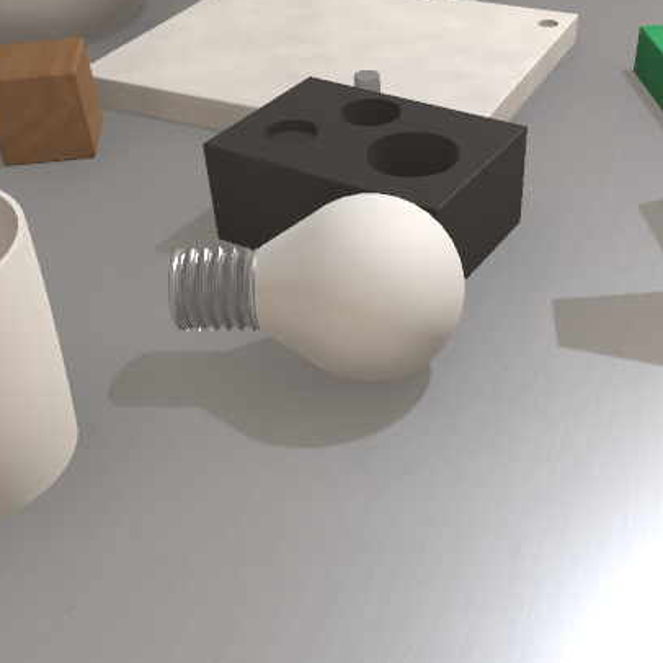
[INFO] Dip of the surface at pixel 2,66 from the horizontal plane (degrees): 0°
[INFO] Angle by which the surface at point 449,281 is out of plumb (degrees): 21°
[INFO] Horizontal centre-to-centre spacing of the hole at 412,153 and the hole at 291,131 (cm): 5 cm
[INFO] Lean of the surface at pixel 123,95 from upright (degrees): 0°
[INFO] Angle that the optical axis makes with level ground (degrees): 38°
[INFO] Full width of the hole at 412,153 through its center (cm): 3 cm
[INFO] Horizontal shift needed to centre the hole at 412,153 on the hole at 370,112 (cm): 4 cm
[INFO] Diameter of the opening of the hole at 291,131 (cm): 2 cm
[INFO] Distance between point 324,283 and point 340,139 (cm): 10 cm
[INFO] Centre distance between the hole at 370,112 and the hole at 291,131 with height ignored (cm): 3 cm
